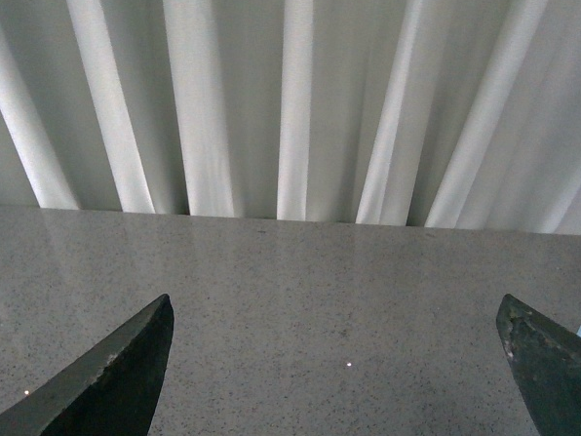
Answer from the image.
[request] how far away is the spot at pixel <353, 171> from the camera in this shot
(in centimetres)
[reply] 66.0 centimetres
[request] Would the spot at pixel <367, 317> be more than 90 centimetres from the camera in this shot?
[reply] No
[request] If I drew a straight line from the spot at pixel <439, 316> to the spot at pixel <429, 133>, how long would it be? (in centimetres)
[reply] 28.0 centimetres
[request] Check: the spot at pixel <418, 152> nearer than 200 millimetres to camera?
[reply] No
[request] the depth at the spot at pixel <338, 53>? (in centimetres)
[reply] 53.2 centimetres
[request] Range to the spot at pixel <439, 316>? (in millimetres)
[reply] 480 millimetres
